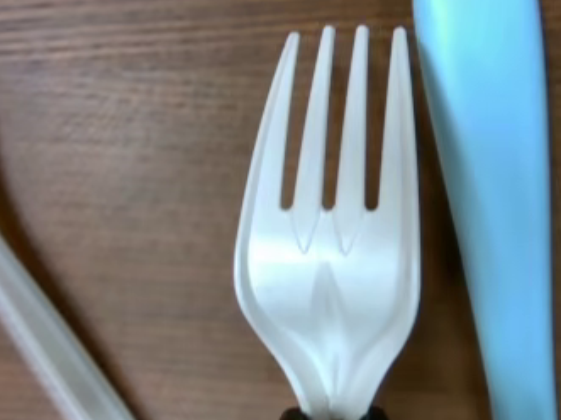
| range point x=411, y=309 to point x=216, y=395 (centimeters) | 5 |
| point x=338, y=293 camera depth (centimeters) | 10 |
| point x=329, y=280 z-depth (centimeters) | 10 |
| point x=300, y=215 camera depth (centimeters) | 10 |
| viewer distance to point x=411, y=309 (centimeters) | 10 |
